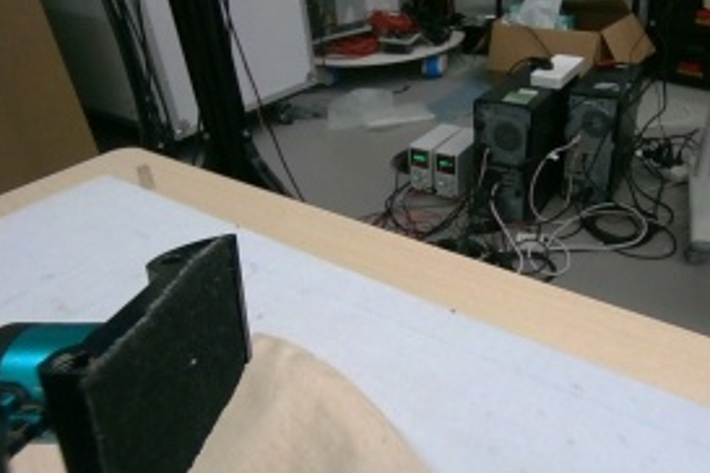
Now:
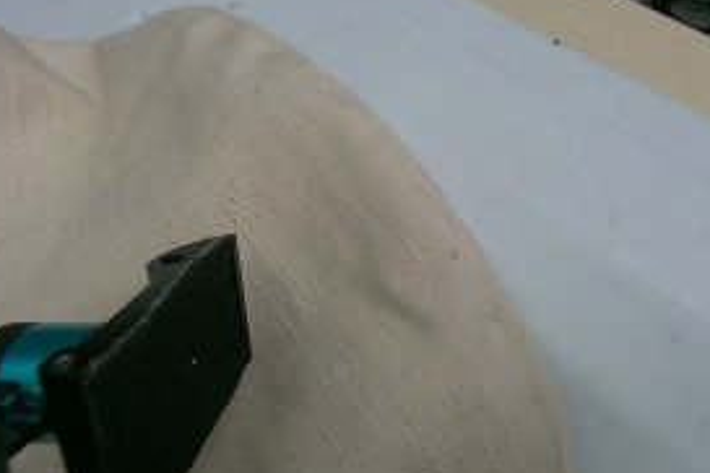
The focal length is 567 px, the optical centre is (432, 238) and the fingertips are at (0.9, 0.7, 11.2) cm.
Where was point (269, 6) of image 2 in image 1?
[280, 314]
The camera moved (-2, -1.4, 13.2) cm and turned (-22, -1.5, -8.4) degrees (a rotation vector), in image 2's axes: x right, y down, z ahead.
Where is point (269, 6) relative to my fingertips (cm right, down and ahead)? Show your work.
In image 1: (280, 314)
Lens distortion: small
With the camera's turn undone = (280, 314) rotated by (22, 1.5, 8.4) degrees = (298, 71)
Disparity in y = 71 − 6 = 65 px
Pixels from centre = 71 − 238 = -167 px
Depth = (focal length × move down − pixels from centre × move ahead) / disparity = (567 × (-1.4) − (-167) × 13.2) / 65 = (-793.8 − (-2204.4)) / 65 = 1410.6 / 65 = 21.7 cm
Right of the camera = (x − centre x) × depth / focal length = (269 − 432) × 21.7 / 567 = -6.2 cm
Down from the camera = (y − centre y) × depth / focal length = (6 − 238) × 21.7 / 567 = -8.9 cm
Offset = (right, down, depth) − fingertips = (-6.2, -8.9, 21.7) − (0.9, 0.7, 11.2) = (-7.1, -9.6, 10.5) cm
If I closed now, would that point be between the fingertips? no
